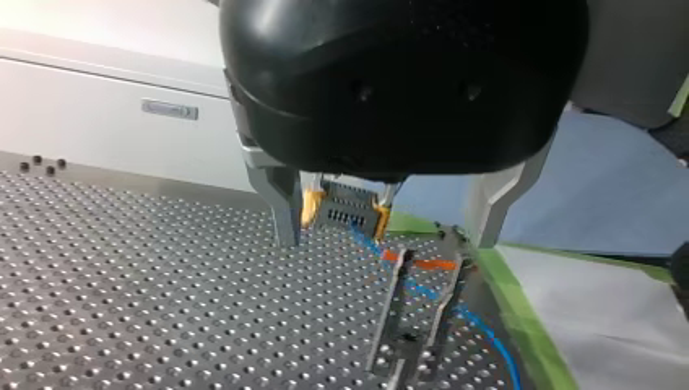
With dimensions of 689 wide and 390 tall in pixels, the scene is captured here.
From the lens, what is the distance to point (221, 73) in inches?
47.07

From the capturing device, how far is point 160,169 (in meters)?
1.116

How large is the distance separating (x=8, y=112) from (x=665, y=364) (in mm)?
1225

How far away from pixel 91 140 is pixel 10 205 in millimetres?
630

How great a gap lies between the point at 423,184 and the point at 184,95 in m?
0.560

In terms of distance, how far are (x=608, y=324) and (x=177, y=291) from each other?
45.5cm

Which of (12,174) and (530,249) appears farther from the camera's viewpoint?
(530,249)

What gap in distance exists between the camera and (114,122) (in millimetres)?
1067

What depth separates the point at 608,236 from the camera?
0.775m

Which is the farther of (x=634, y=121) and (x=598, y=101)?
(x=598, y=101)

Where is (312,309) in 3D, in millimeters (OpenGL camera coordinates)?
(-34, -89, -445)

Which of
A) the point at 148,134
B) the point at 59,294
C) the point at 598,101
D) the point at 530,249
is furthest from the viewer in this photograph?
the point at 598,101

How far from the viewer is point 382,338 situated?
21.5 centimetres

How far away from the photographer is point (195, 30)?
1.219 meters

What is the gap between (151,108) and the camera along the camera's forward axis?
1063mm

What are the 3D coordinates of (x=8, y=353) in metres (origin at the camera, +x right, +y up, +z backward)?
(-0.225, -0.095, -0.326)

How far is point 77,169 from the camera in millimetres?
625

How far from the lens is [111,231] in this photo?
50.3 cm

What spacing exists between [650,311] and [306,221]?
48.2cm

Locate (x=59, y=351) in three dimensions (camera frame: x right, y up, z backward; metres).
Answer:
(-0.197, -0.096, -0.336)

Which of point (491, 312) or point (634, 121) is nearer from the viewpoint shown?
point (491, 312)

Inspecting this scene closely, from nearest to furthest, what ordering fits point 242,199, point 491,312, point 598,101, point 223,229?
point 491,312, point 223,229, point 242,199, point 598,101

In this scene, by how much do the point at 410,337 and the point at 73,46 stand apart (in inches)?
48.07
